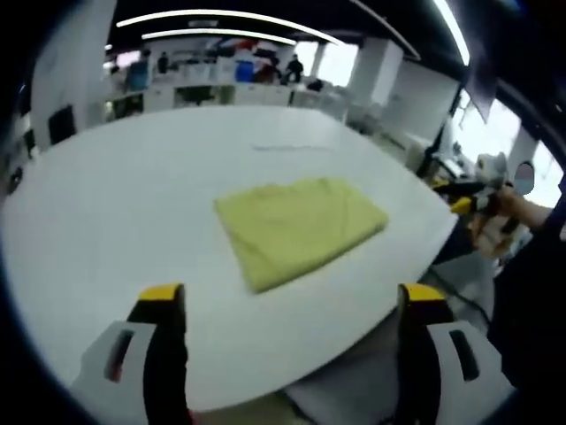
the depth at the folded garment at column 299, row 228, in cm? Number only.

36.7

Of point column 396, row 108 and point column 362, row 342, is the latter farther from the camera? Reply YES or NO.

NO

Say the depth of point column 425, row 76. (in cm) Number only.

283.1

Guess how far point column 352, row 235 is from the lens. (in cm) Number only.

38.6

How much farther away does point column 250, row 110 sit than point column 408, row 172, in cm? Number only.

14.6

